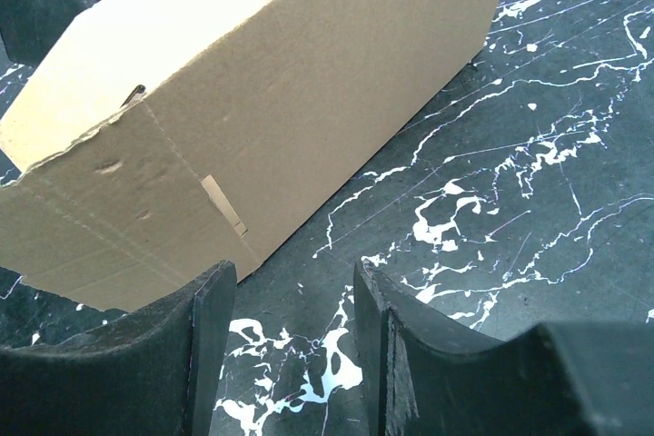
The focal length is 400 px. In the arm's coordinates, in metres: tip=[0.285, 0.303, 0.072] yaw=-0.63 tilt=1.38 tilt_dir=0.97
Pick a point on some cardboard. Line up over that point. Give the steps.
Cardboard: pixel (173, 182)
Where the gripper would land: (316, 311)
Gap right in the image ~ -0.032 m
Gap up in the image ~ 0.018 m
Image right, in the arm's axes = (cos(yaw), sin(yaw)) = (cos(-0.63), sin(-0.63)) = (0.808, -0.589)
Image up, in the arm's axes = (-sin(yaw), cos(yaw)) = (0.589, 0.808)
Move = gap right * image right + gap up * image up = -0.032 * (0.808, -0.589) + 0.018 * (0.589, 0.808) = (-0.015, 0.033) m
New position = tip + move = (0.285, 0.303) + (-0.015, 0.033) = (0.270, 0.336) m
Length of the move = sqrt((-0.015)**2 + 0.033**2) = 0.036 m
Lined up to begin with (within 0.02 m)? 0.036 >= 0.02, so no
